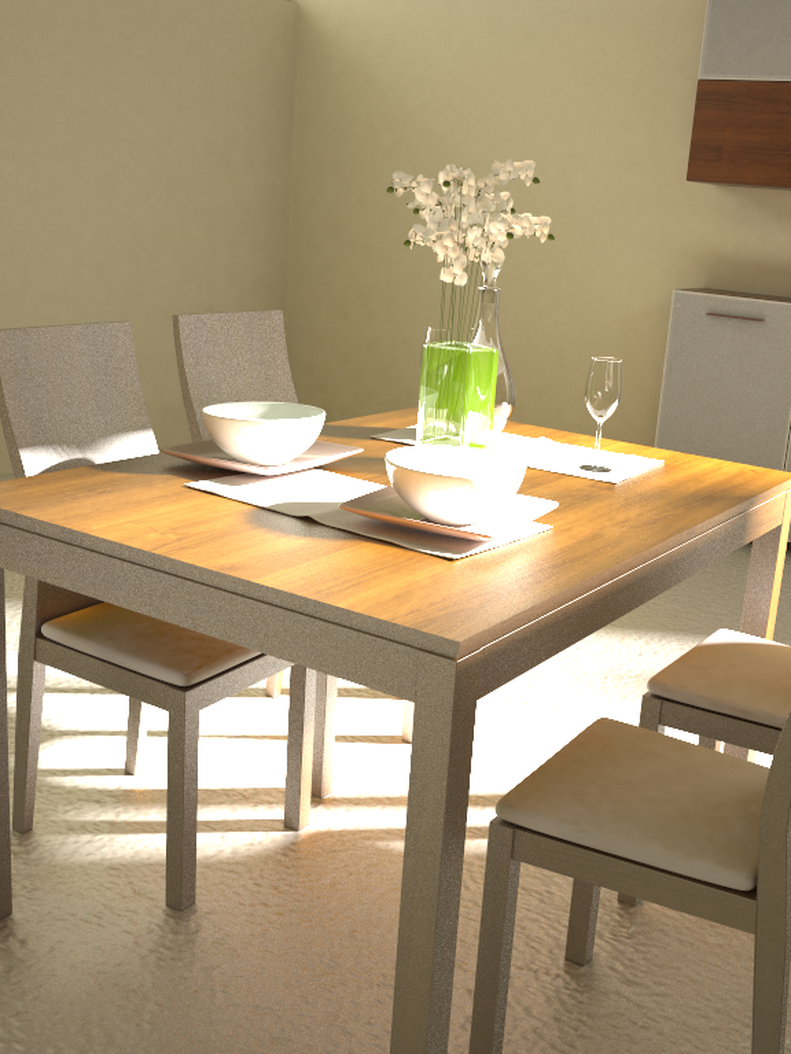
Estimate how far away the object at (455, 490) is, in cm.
201.8
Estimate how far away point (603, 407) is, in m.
2.482
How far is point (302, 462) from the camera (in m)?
2.319
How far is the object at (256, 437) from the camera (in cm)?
233.1
